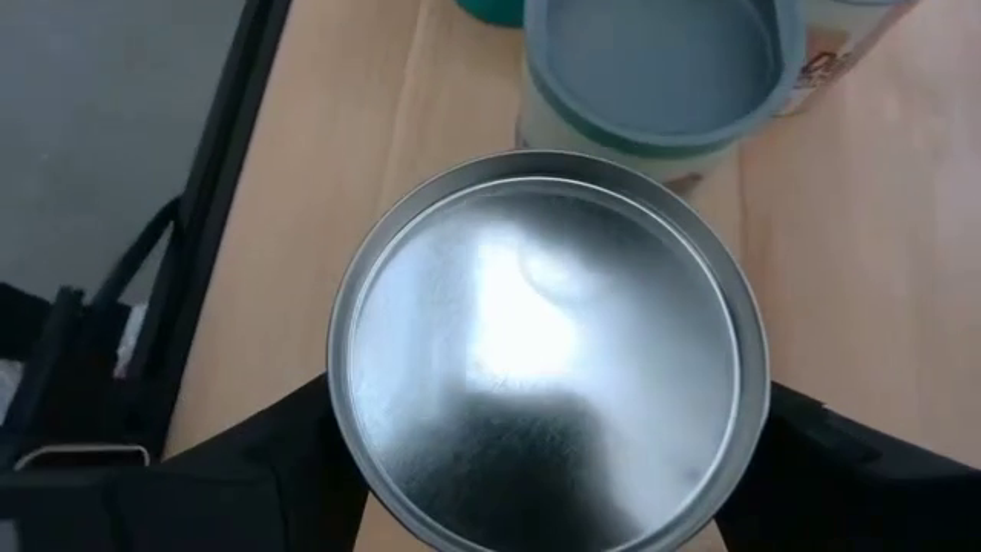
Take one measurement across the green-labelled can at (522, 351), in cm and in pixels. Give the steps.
Physical span ≈ 6.7 cm
Edges: (328, 351), (765, 351)
Apparent span = 765 − 328 = 437 px
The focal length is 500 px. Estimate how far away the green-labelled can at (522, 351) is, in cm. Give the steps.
Distance from the camera = focal length × physical span / apparent span = 500 × 6.7 / 437 = 7.7 cm
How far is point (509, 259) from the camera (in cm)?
8.2
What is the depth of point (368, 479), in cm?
7.1
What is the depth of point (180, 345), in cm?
17.2
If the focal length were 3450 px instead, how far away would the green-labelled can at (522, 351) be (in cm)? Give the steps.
Distance from the camera = focal length × physical span / apparent span = 3450 × 6.7 / 437 = 52.9 cm
